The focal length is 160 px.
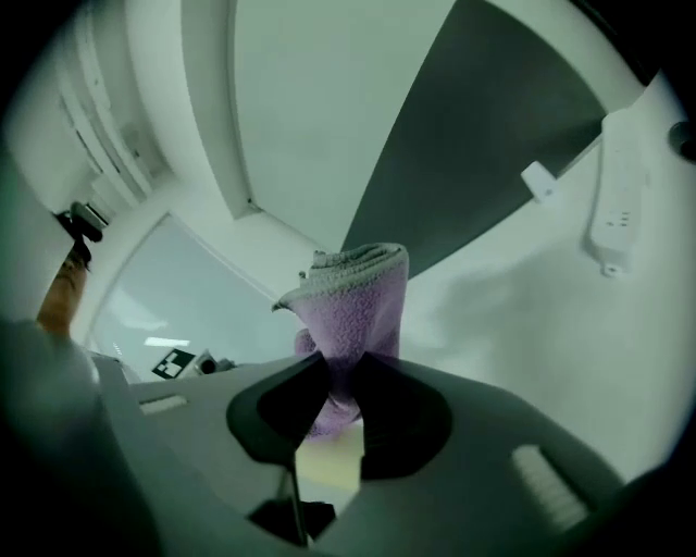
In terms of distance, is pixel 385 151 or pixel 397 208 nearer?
pixel 385 151

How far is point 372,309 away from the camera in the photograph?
0.281 feet

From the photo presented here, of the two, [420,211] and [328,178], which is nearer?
[420,211]

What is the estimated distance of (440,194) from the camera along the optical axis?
0.26 metres

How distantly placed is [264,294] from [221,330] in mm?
342

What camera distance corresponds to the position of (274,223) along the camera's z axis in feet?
3.42

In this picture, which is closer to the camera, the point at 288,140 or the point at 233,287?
the point at 288,140

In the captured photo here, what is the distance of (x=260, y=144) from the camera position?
1.973ft

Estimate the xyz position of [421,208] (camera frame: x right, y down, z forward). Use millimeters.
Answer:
(156, -136, 301)

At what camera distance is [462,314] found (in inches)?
10.03

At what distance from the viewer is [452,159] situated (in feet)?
0.66

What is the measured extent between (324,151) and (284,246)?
2.110ft

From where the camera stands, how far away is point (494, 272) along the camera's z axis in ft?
0.71

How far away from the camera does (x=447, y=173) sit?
0.22 meters

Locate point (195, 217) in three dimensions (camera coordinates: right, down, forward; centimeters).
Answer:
(-110.8, -43.6, 93.9)

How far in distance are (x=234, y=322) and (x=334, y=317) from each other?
102.2 centimetres

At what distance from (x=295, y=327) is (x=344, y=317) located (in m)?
0.93

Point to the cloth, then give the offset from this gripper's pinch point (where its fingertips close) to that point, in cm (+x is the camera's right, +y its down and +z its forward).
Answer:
(355, 299), offset (1.3, -4.1, -2.3)

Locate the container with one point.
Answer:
(326,462)
